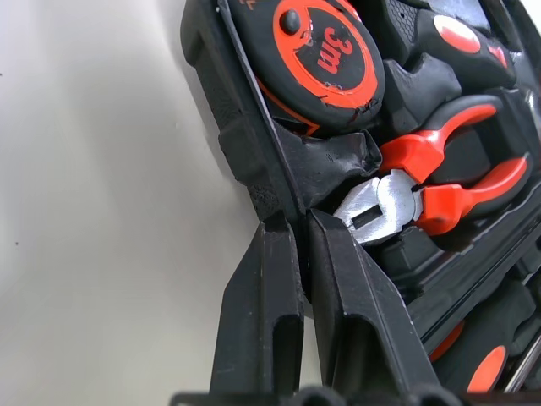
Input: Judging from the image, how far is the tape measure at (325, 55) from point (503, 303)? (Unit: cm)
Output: As the crow flies, the tape measure at (325, 55) to point (503, 303) is 13 cm.
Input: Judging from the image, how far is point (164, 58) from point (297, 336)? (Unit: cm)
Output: As the crow flies, point (164, 58) to point (297, 336) is 10 cm.
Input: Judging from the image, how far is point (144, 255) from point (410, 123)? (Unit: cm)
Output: As the crow flies, point (144, 255) to point (410, 123) is 11 cm.
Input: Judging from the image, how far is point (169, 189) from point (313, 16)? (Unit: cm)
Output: As the crow flies, point (169, 189) to point (313, 16) is 7 cm.
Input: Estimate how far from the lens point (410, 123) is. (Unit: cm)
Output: By my estimate, point (410, 123) is 13 cm from the camera.
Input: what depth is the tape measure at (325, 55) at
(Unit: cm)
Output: In camera coordinates, the tape measure at (325, 55) has a depth of 11 cm.
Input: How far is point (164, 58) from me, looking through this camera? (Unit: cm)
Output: In this image, the depth of point (164, 58) is roughly 12 cm.
